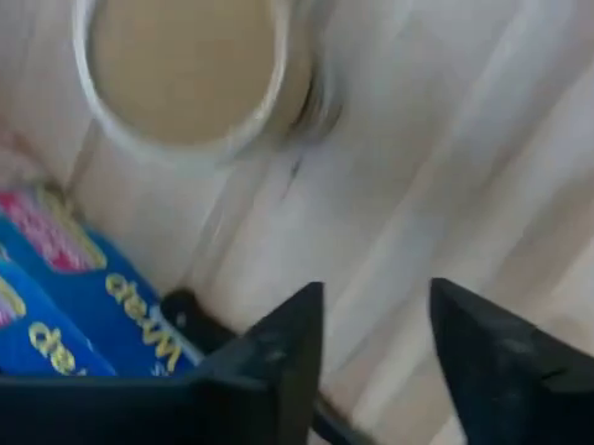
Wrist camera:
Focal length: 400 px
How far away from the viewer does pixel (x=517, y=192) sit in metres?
0.187
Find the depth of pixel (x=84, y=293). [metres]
0.222
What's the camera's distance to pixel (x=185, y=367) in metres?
0.234
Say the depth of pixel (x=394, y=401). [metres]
0.230
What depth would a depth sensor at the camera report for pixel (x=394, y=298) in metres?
0.216
